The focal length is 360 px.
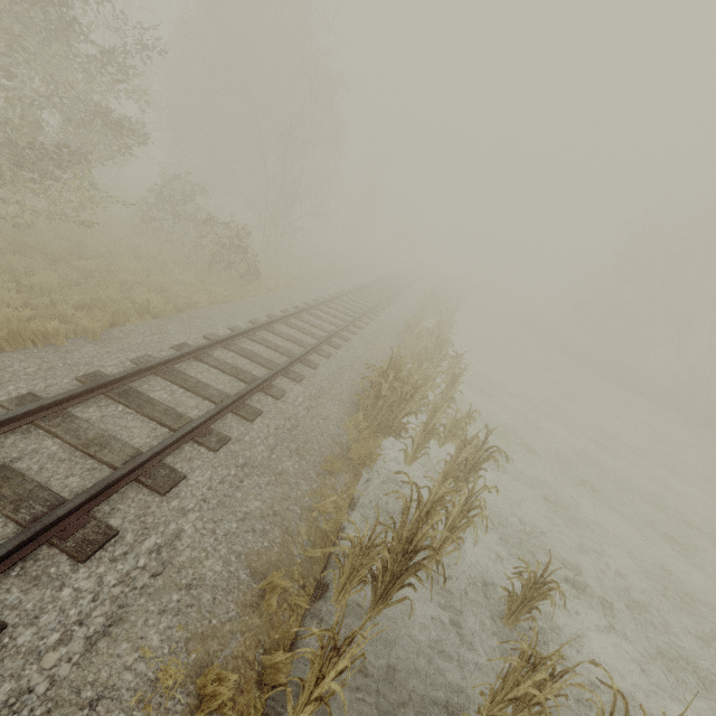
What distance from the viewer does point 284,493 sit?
515cm

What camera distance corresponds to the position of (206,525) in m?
4.27

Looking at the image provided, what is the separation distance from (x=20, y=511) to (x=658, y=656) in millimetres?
9281

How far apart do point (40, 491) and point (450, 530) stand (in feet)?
17.1

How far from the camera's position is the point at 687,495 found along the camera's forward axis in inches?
524

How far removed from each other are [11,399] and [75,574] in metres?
2.76

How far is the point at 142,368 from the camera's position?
19.5 feet

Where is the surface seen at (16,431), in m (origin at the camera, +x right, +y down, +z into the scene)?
(-4.10, 0.88, 4.29)

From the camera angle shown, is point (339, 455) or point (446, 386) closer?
point (339, 455)

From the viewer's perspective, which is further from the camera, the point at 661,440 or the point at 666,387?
the point at 666,387

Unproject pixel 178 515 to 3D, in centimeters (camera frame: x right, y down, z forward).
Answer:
(-207, 181, 412)

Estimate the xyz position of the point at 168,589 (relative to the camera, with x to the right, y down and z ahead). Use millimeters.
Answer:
(-1864, 2271, 3520)

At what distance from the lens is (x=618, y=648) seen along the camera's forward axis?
18.9 ft

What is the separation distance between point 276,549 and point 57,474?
261 cm

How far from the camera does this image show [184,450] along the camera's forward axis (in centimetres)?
498

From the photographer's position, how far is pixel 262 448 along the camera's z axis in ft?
18.9

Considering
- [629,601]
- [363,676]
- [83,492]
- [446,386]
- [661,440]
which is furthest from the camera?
[661,440]

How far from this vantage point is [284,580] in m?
4.24

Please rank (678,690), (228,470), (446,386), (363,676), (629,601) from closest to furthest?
(363,676) < (228,470) < (678,690) < (629,601) < (446,386)

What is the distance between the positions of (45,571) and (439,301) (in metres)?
23.6

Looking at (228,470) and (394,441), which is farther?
(394,441)

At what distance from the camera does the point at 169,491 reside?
14.2 ft
